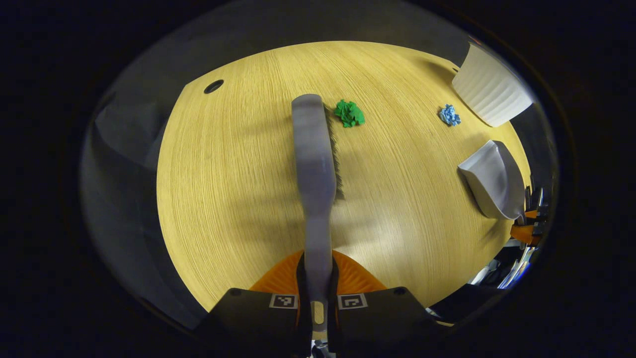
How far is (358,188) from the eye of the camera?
0.19 m

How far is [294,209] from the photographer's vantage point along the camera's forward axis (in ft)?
0.61

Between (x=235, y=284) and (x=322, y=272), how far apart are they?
6.64 inches

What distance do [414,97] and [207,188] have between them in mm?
412

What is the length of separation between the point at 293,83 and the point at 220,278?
384 mm

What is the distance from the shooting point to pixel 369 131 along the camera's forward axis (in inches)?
8.31

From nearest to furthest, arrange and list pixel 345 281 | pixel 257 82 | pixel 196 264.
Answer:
pixel 345 281
pixel 196 264
pixel 257 82

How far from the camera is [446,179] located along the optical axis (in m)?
0.19

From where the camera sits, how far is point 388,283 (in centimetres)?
15.9

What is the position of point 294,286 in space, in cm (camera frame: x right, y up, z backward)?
(-1.3, -7.0, -7.3)

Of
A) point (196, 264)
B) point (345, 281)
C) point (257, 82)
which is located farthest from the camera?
point (257, 82)

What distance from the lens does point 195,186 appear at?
19.4 centimetres

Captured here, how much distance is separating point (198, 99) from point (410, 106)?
0.44m

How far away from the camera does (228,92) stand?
0.23 meters

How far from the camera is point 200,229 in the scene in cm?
17.8

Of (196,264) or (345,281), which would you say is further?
(196,264)

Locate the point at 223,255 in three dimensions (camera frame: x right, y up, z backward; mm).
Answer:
(-130, -116, -170)

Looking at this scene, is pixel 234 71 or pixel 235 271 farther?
pixel 234 71

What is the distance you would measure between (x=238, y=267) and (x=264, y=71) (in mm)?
404

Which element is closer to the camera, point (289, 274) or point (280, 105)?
point (289, 274)

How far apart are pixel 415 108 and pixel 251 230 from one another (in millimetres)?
352

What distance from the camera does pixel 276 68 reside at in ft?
0.81

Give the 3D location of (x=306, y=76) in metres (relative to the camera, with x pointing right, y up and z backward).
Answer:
(-0.020, 0.222, -0.238)
